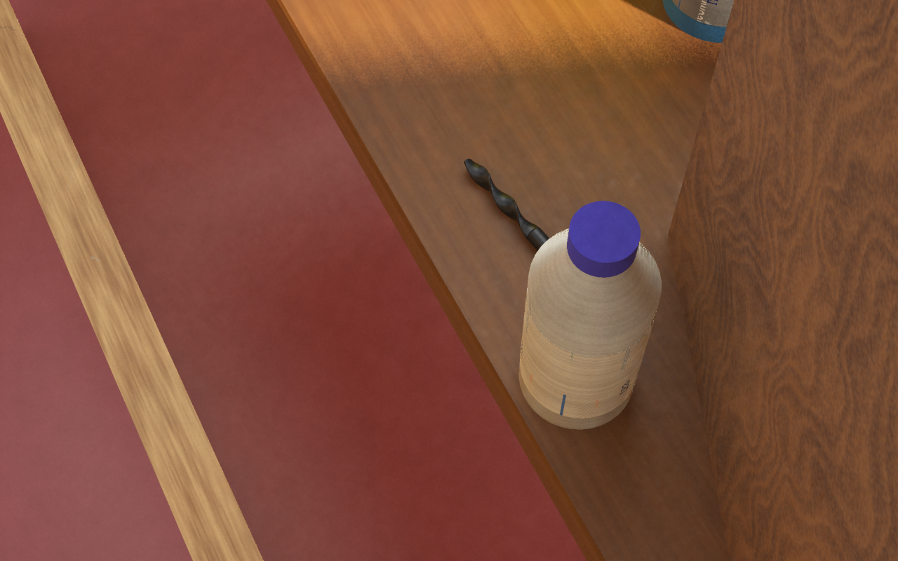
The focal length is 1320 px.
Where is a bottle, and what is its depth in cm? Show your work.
Location: (588, 318)
Edge pixels: (524, 307), (653, 322)
Span in pixels = sqrt((653 - 524)^2 + (322 - 307)^2) = 130 px
Physical span: about 5.8 cm
Distance = focal length * physical span / span in pixels = 1320 * 5.8 / 130 = 58.9 cm
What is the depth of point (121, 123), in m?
1.864
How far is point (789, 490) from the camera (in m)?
0.528
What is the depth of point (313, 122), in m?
1.863
